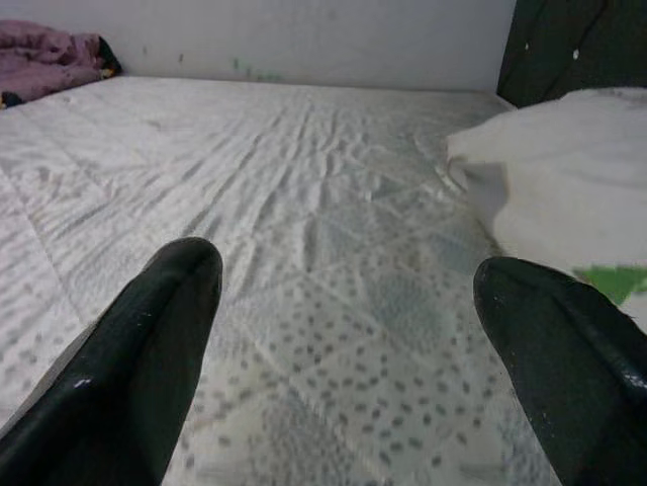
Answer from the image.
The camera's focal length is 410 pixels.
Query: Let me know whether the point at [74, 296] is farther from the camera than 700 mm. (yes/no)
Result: No
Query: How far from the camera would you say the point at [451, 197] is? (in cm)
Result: Its depth is about 61.5 cm.
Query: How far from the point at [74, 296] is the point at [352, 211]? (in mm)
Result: Somewhere around 335 mm.
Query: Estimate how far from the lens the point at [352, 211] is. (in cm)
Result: That's 55.7 cm.
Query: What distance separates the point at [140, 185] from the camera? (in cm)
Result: Roughly 60.1 cm.
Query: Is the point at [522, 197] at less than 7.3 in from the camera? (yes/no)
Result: No
